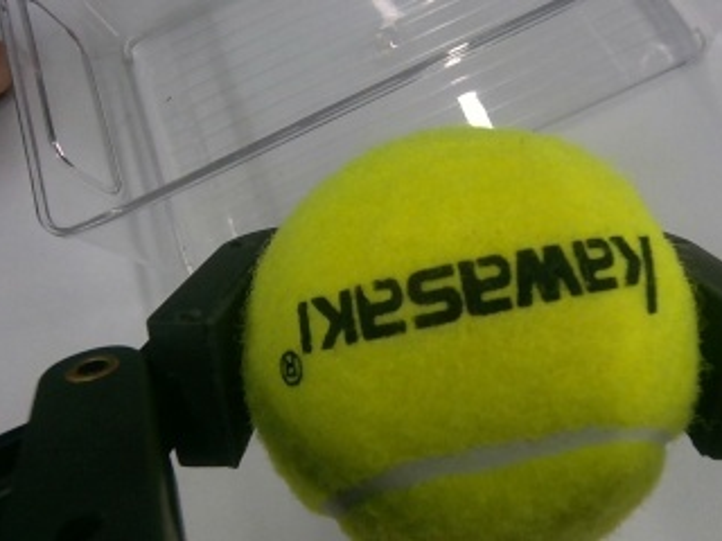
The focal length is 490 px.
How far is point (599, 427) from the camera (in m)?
0.059
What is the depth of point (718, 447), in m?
0.079
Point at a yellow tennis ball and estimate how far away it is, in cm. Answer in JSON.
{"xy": [472, 355], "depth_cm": 5.9}
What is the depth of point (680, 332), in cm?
6.5
